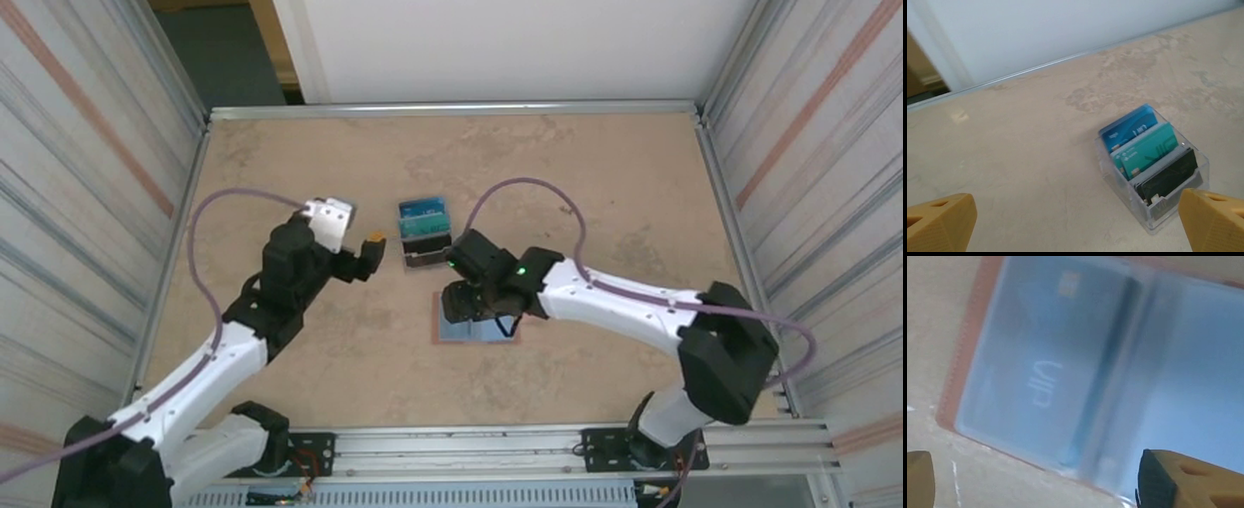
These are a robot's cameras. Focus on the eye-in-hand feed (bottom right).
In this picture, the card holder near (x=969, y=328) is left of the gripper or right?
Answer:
left
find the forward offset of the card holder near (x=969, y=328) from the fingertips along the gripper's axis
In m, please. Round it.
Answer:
0.10
